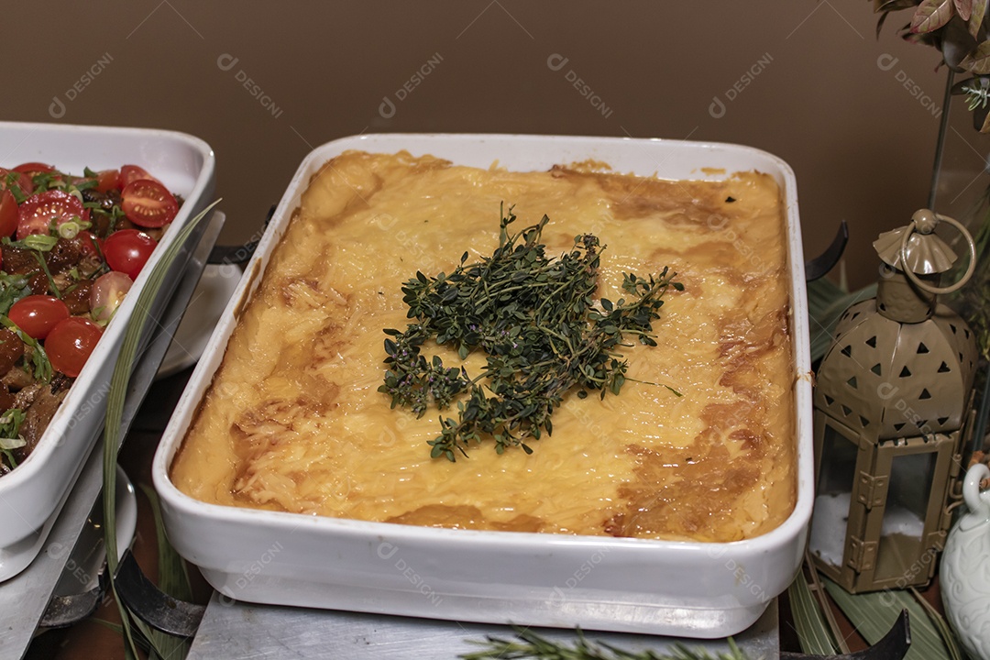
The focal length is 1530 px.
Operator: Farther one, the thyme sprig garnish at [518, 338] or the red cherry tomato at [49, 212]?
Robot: the red cherry tomato
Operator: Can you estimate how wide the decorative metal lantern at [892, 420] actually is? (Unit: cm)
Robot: 7.5 cm
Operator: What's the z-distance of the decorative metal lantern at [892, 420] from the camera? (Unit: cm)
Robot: 72.6 cm
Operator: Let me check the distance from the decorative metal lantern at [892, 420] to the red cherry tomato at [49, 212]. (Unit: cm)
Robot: 44.5 cm
